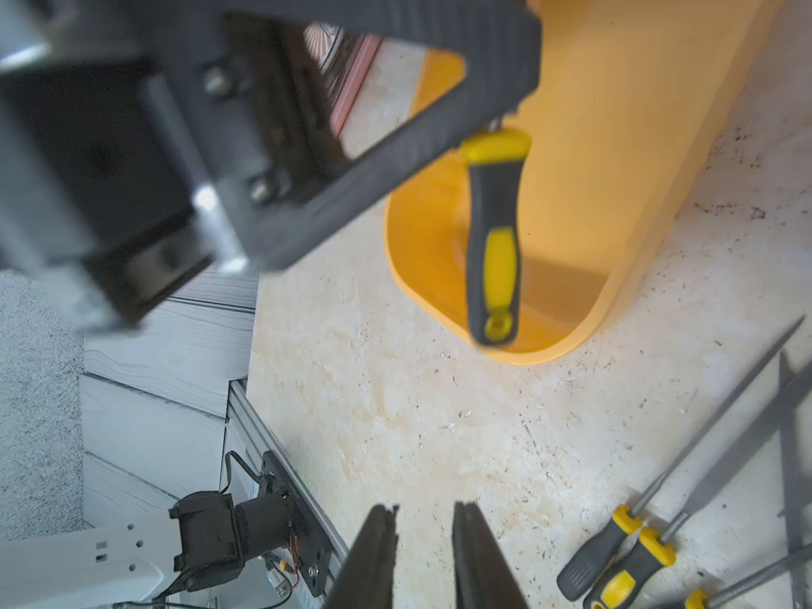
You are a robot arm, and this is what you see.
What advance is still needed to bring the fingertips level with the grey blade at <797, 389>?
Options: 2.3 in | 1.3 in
2.3 in
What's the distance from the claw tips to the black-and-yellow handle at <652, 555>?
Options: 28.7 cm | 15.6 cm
15.6 cm
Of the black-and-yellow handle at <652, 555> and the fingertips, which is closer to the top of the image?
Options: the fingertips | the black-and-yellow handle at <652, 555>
the fingertips
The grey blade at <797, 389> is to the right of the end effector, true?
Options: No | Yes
Yes
